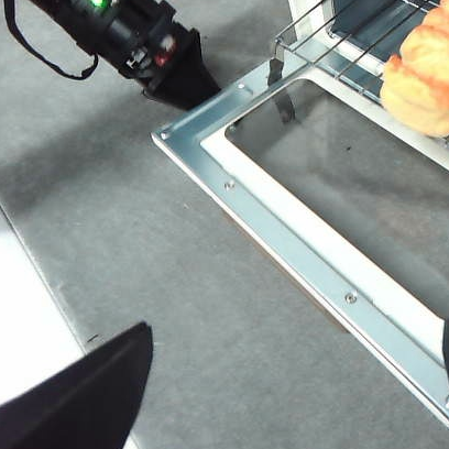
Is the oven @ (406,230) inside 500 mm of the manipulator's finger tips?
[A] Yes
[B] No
[A] Yes
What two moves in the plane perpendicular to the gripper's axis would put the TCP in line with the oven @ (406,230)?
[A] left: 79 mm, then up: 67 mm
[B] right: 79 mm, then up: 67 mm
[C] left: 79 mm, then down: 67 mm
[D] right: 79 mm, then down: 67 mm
[D] right: 79 mm, then down: 67 mm
